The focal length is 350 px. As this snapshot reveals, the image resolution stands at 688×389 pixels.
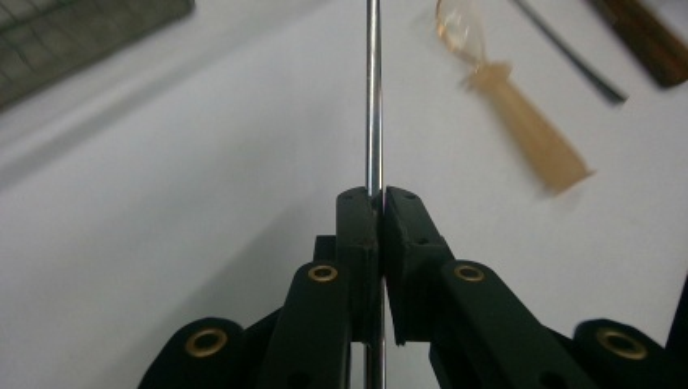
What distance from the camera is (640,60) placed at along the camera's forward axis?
0.23m

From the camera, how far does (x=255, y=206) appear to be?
151mm

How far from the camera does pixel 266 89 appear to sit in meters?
0.18

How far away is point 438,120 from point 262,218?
105 millimetres

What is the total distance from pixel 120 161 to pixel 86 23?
59 millimetres

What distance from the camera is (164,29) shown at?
0.586 feet

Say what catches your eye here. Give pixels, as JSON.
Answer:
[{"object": "thin metal chopstick", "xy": [374, 98]}]

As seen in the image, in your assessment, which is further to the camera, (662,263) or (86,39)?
(662,263)

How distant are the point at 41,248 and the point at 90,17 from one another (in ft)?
0.31

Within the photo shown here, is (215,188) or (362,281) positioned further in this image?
(215,188)

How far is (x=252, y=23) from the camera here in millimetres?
191

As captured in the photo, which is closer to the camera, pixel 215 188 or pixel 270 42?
pixel 215 188

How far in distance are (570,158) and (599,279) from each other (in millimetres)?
60

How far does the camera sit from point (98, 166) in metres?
0.15

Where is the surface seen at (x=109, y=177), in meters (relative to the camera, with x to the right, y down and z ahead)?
(-0.097, -0.007, 0.145)

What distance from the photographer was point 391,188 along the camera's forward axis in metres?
0.10

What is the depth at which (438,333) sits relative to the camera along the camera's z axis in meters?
0.07

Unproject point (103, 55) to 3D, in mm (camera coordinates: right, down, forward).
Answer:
(-111, -64, 161)
